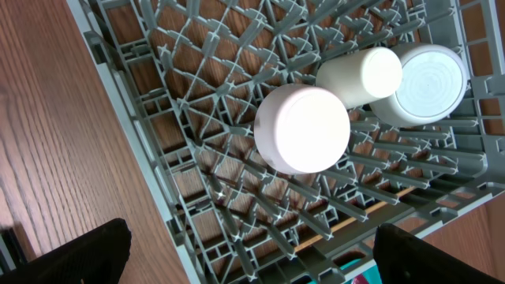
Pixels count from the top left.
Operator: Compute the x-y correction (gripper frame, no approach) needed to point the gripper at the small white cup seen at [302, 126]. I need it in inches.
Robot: 2.2 inches to the right and 1.5 inches down
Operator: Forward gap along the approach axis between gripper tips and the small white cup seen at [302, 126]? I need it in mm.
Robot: 197 millimeters
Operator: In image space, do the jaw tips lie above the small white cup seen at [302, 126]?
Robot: no
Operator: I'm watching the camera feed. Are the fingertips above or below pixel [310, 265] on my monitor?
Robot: above
